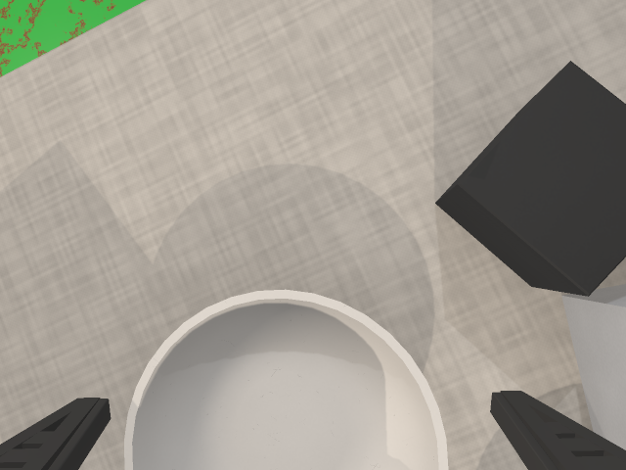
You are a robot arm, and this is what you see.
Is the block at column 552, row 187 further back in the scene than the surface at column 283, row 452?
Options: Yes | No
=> No
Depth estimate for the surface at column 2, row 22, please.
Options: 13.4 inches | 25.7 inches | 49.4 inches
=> 49.4 inches
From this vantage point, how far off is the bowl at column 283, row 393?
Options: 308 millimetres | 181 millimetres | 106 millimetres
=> 181 millimetres
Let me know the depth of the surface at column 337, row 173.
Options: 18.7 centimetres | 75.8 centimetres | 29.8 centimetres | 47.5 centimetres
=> 18.7 centimetres
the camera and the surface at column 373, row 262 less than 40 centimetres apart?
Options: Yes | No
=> Yes
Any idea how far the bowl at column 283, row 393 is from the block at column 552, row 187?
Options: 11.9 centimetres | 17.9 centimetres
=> 11.9 centimetres
